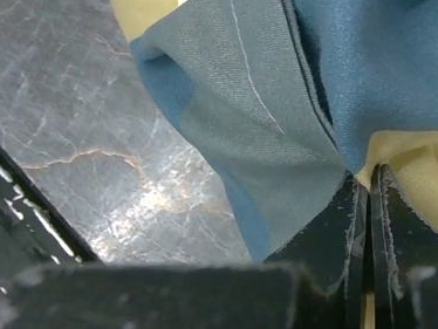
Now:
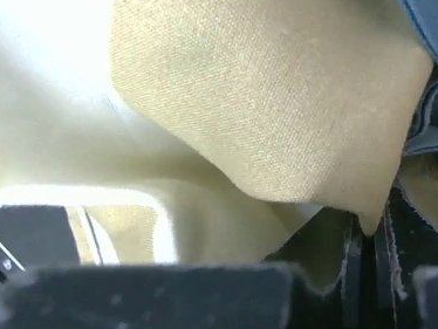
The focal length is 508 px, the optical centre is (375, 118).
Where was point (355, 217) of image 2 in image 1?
on the gripper
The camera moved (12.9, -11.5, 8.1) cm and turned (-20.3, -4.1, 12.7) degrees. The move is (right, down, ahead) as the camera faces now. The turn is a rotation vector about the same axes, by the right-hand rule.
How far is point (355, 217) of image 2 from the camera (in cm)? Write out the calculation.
Match in image 1: it moves with the camera, so can't triangulate
Estimated depth ~ 10.1 cm
